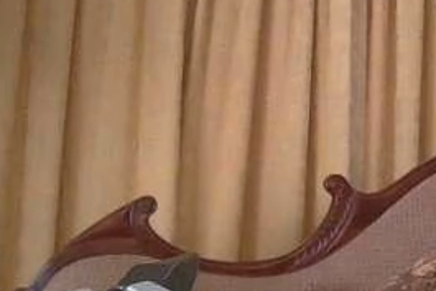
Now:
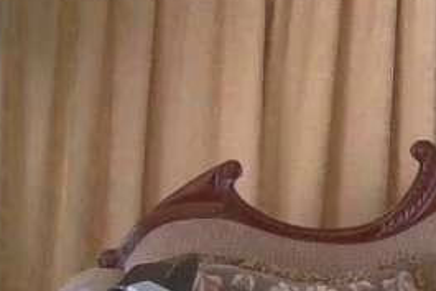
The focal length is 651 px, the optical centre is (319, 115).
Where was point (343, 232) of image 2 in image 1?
[258, 265]
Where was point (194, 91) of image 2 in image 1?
[111, 126]
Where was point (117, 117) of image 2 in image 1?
[30, 153]
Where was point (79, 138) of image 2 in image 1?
out of view
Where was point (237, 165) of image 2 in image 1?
[152, 200]
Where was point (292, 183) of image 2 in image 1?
[209, 217]
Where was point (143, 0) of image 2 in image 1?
[60, 36]
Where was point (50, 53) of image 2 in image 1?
out of view
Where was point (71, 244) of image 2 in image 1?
out of view
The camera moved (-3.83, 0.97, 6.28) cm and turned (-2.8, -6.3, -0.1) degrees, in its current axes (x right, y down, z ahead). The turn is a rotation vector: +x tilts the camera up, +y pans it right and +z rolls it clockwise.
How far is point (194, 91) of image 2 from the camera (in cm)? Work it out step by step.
Match in image 1: (111, 126)
Lens distortion: small
Corrected for the turn = (111, 126) rotated by (2.8, 6.3, 0.1) degrees = (187, 94)
Parallax in x = 187 − 194 = -7 px, too small to triangulate
Depth ≈ 231.4 cm
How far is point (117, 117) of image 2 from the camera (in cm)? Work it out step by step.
Match in image 1: (30, 153)
Lens distortion: small
Corrected for the turn = (30, 153) rotated by (2.8, 6.3, 0.1) degrees = (112, 120)
Parallax in x = 112 − 117 = -5 px, too small to triangulate
Depth ≈ 227.2 cm
